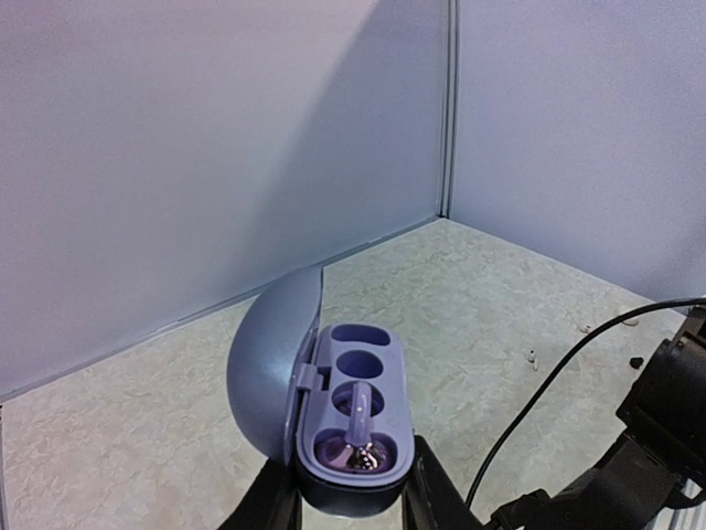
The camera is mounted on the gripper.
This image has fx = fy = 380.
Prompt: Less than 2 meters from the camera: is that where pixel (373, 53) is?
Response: Yep

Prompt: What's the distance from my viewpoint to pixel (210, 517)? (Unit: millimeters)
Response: 317 millimeters

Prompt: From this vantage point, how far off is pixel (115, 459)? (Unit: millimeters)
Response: 362 millimeters

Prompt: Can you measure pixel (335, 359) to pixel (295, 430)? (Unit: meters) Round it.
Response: 0.03 meters

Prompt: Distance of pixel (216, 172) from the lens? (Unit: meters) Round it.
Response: 0.60 meters

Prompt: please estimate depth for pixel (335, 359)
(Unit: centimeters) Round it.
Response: 10 centimeters

